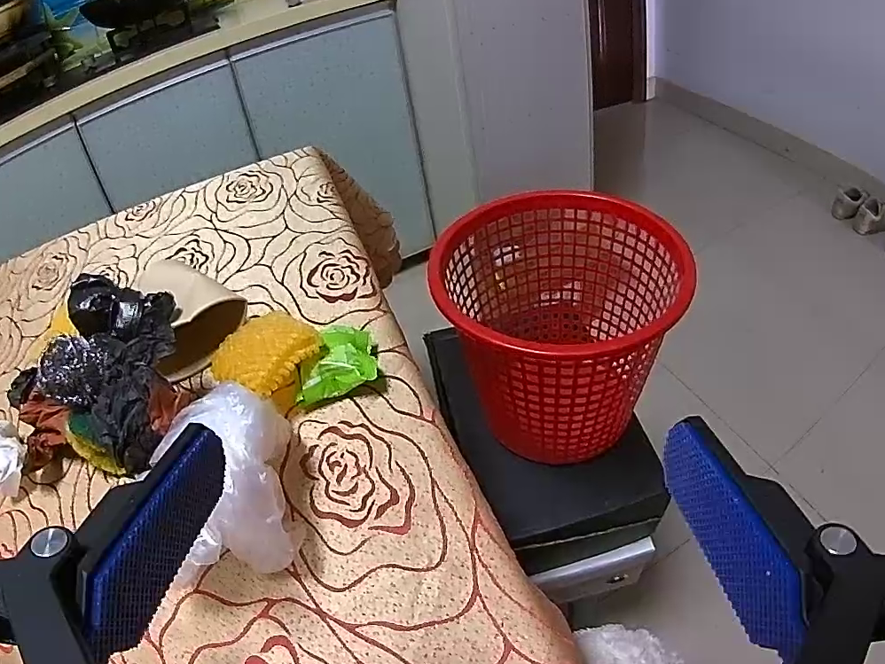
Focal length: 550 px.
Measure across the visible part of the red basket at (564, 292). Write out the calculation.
True span ≈ 18.9 cm
Opposite edges: (431, 254), (650, 367)
Apparent span = √((650 - 431)² + (367 - 254)²) = 246 px
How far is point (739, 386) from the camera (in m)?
1.053
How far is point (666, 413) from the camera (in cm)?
104.4
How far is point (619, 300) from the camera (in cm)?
50.1
